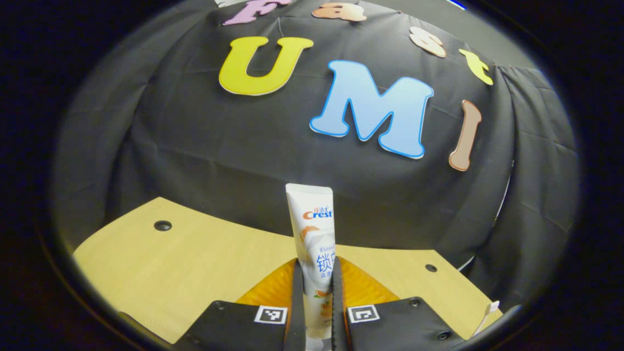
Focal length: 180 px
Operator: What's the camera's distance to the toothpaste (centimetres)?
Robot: 10.6 centimeters
